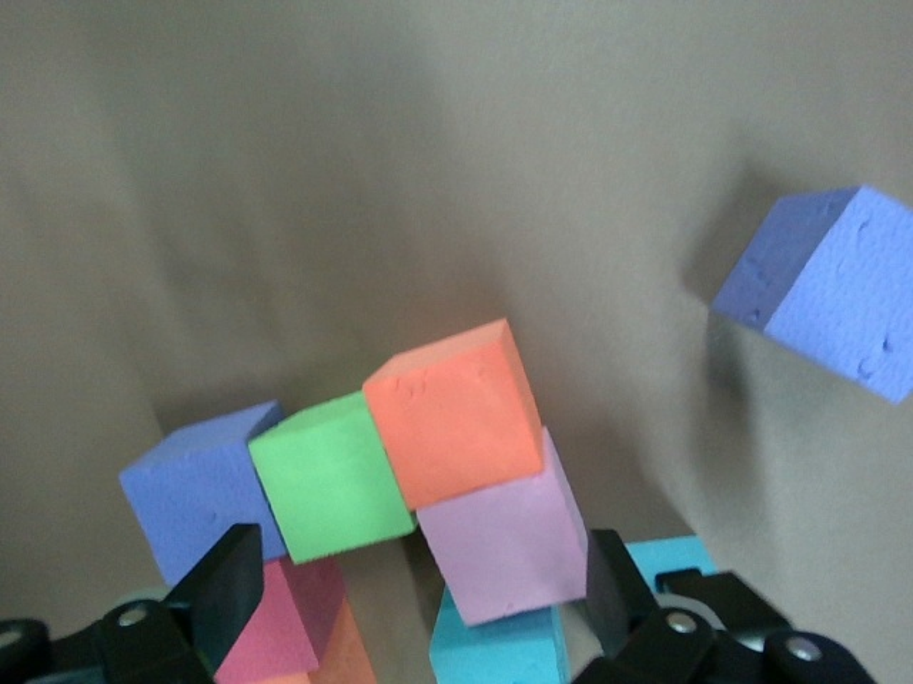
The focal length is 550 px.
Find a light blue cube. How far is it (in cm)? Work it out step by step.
Location: (822, 278)
Edge pixels: (806, 356), (889, 197)
Apparent span = √((889 − 806)² + (356 − 197)²) = 179 px
True span ≈ 6.1 cm
Distance = focal length × true span ÷ apparent span = 550 × 6.1 ÷ 179 = 18.7 cm
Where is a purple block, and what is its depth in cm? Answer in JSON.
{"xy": [508, 542], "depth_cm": 23.6}
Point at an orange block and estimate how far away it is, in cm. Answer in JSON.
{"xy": [451, 402], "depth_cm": 22.6}
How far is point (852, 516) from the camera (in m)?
0.275
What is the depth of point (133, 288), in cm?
29.3
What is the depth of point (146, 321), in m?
0.296
